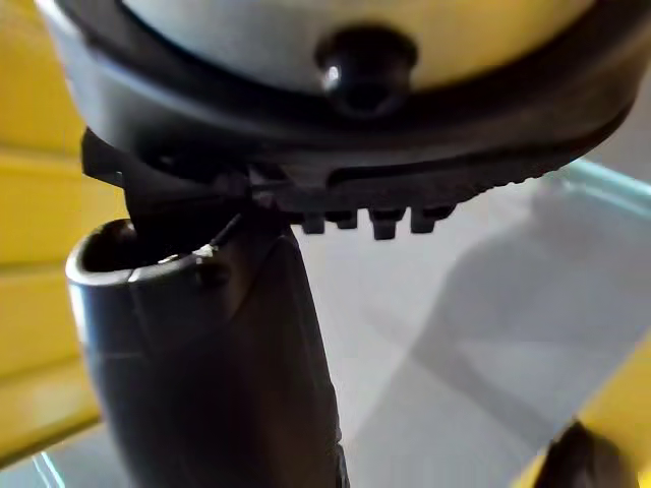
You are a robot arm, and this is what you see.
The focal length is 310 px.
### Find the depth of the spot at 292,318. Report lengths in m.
0.064 m

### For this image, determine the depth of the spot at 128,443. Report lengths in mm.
58 mm

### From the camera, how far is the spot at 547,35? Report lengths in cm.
4.2 cm

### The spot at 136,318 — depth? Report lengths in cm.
5.1 cm

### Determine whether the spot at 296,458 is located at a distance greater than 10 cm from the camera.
no

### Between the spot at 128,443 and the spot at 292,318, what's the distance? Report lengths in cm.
3.8 cm

